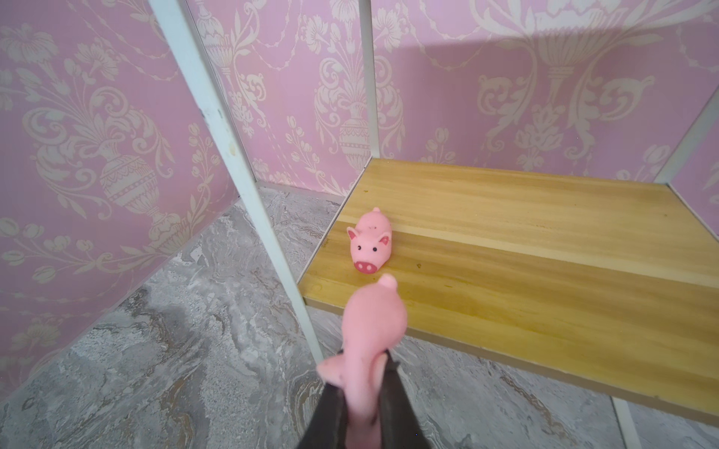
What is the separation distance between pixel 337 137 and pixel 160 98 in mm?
328

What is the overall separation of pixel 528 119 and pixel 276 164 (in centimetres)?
50.5

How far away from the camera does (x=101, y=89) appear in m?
0.388

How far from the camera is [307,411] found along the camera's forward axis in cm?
27.2

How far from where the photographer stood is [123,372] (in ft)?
1.041

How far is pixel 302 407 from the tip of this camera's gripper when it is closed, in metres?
0.236

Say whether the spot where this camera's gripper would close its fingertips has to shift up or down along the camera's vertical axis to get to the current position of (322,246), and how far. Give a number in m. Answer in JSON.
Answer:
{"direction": "up", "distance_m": 0.030}

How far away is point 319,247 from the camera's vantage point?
0.711 ft

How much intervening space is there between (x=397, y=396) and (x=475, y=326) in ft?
0.341

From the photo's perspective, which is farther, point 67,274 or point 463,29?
point 67,274

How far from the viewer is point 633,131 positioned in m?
0.314

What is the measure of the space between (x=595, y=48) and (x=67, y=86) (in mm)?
684

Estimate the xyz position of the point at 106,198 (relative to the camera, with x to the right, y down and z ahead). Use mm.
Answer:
(-420, -33, 417)

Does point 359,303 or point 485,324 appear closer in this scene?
point 359,303

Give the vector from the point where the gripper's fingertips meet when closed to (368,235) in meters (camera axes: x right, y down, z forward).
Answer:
(0.006, -0.041, 0.090)

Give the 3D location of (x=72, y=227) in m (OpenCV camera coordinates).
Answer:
(-0.441, 0.010, 0.386)

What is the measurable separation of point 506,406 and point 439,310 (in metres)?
0.185

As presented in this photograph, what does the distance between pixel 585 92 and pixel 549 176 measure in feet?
0.458

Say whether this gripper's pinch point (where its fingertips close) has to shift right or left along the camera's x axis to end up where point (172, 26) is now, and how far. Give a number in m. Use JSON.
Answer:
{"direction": "left", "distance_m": 0.064}

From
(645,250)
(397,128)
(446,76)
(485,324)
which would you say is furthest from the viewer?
(397,128)

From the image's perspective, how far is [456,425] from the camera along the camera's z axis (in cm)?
25.2

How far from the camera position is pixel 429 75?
1.197ft

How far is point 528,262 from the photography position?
18.6 cm

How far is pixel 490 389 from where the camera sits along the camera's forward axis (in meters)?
0.271

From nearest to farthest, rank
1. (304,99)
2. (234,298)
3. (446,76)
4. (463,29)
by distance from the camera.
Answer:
(463,29) < (446,76) < (234,298) < (304,99)

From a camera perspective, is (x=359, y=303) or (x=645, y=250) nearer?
(x=359, y=303)

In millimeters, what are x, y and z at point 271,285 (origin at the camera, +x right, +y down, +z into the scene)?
(-138, 95, 395)
